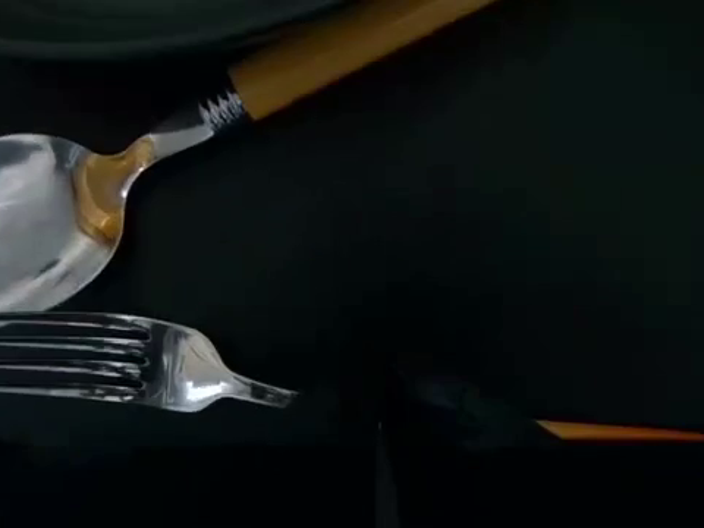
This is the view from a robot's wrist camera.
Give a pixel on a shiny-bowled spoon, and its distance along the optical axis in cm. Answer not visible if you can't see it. (3,226), 10.9 centimeters
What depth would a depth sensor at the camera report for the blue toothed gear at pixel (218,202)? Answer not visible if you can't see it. not visible
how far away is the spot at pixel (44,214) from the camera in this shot It's 11.0 centimeters away.
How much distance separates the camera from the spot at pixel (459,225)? It's roughly 11.4 centimeters from the lens.
